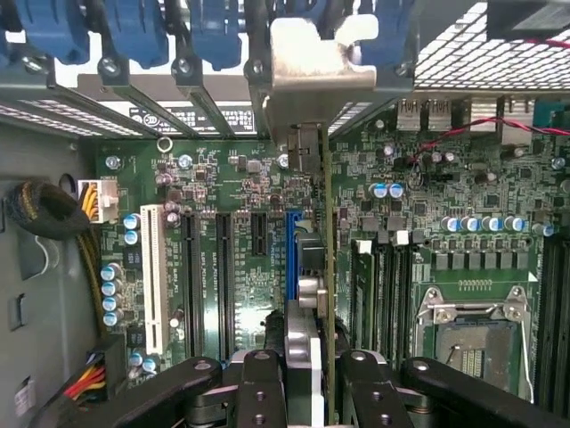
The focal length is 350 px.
Does the camera see the gpu located at (313, 293) from a shorter distance than the spot at pixel (366, 180)? yes
How far away does the spot at pixel (476, 359) sit from the point where this was shot? No need to be exact. Use a full sentence. From the look of it, the spot at pixel (476, 359) is 22cm from the camera.
How far is the green motherboard located at (223, 179) from where the picture was taken? No need to be exact. Use a full sentence. The camera sees the green motherboard located at (223, 179) at a depth of 21cm.
What is the depth value of the processor socket located at (471, 329)? No need to be exact. Use a full sentence. From the lens, the processor socket located at (471, 329) is about 22cm away.
How far does the camera sit from the spot at pixel (220, 400)? No need to be exact. Tell me briefly. The spot at pixel (220, 400) sits 9cm from the camera.
Estimate the true distance between the green motherboard located at (223, 179) and the gpu located at (313, 293). No need to be exact. Use a full sentence. Between the green motherboard located at (223, 179) and the gpu located at (313, 293), the distance is 11cm.
Estimate the camera's range to the spot at pixel (564, 148). No need to be exact. Use a full sentence. From the look of it, the spot at pixel (564, 148) is 22cm from the camera.
Distance from camera: which is greater, the spot at pixel (230, 387) or the spot at pixel (555, 205)? Use a full sentence. From the camera's viewpoint, the farther of the spot at pixel (230, 387) and the spot at pixel (555, 205) is the spot at pixel (555, 205).
